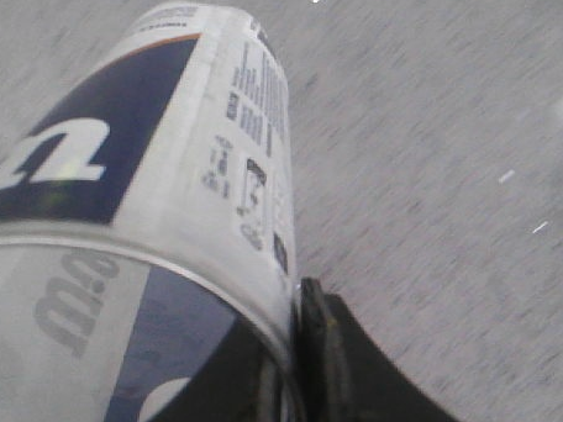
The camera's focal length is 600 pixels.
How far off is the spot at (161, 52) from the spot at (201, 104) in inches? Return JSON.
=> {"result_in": 1.3}
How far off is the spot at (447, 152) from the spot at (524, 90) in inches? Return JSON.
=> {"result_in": 2.8}
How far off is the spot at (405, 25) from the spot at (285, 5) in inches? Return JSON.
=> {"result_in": 3.0}
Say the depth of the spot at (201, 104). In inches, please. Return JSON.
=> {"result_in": 5.6}
